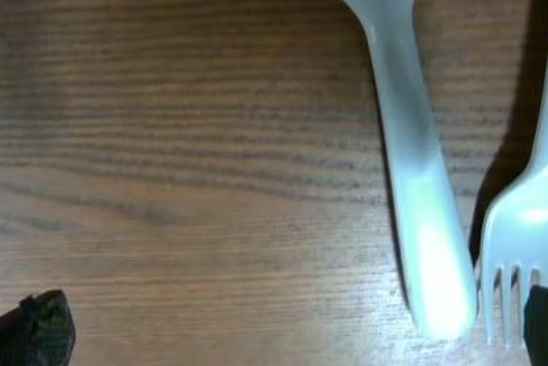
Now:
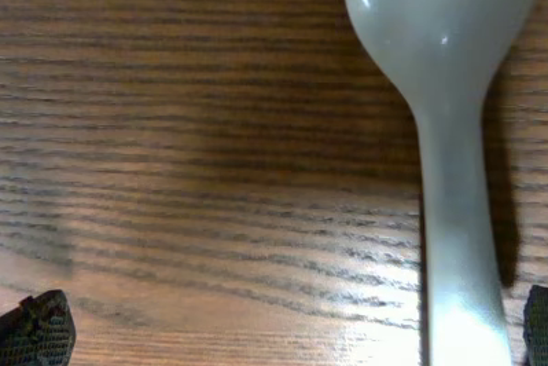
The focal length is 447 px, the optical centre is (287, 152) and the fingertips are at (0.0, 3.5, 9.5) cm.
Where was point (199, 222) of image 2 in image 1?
[206, 129]
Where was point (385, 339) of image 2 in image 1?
[361, 215]
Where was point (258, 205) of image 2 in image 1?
[251, 111]
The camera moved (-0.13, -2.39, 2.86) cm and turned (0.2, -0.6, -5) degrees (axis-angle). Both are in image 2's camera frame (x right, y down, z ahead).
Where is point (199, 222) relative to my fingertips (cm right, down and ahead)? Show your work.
Match in image 1: (206, 129)
Lens distortion: small
Corrected for the turn = (206, 129) rotated by (-0.2, 0.6, 5) degrees = (213, 124)
Disparity in y = 124 − 222 = -98 px
Pixels from centre = 124 − 152 = -28 px
Depth = (focal length × move down − pixels from centre × move ahead) / disparity = (447 × (-2.39) − (-28) × 2.86) / (-98) = (-1068.33 − (-80.08)) / (-98) = -988.25 / (-98) = 10.1 cm
Right of the camera = (x − centre x) × depth / focal length = (199 − 287) × 10.1 / 447 = -2.0 cm
Down from the camera = (y − centre y) × depth / focal length = (222 − 152) × 10.1 / 447 = 1.6 cm
Offset = (right, down, depth) − fingertips = (-2.0, 1.6, 10.1) − (0.0, 3.5, 9.5) = (-2.0, -1.9, 0.6) cm
Between the fingers? maybe
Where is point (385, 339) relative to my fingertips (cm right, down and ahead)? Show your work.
Match in image 1: (361, 215)
Lens distortion: small
Corrected for the turn = (361, 215) rotated by (-0.2, 0.6, 5) degrees = (360, 223)
Disparity in y = 223 − 339 = -116 px
Pixels from centre = 223 − 152 = 71 px
Depth = (focal length × move down − pixels from centre × move ahead) / disparity = (447 × (-2.39) − 71 × 2.86) / (-116) = (-1068.33 − 203.06) / (-116) = -1271.39 / (-116) = 11.0 cm
Right of the camera = (x − centre x) × depth / focal length = (385 − 287) × 11.0 / 447 = 2.4 cm
Down from the camera = (y − centre y) × depth / focal length = (339 − 152) × 11.0 / 447 = 4.6 cm
Offset = (right, down, depth) − fingertips = (2.4, 4.6, 11.0) − (0.0, 3.5, 9.5) = (2.4, 1.1, 1.5) cm
Between the fingers? maybe
